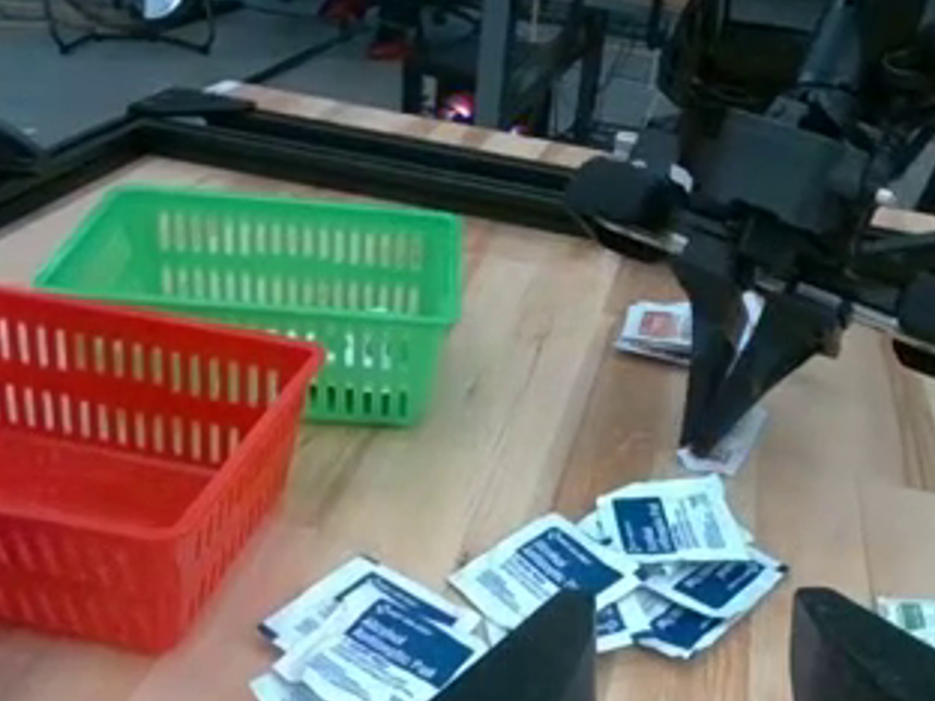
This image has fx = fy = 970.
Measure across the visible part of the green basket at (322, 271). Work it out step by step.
Actual size ≈ 15.1 cm
Opposite edges: (40, 285), (451, 323)
Apparent size = √((451 − 40)² + (323 − 285)²) = 413 px
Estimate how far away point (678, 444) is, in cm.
42.1
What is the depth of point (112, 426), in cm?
35.7
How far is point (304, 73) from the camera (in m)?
3.445
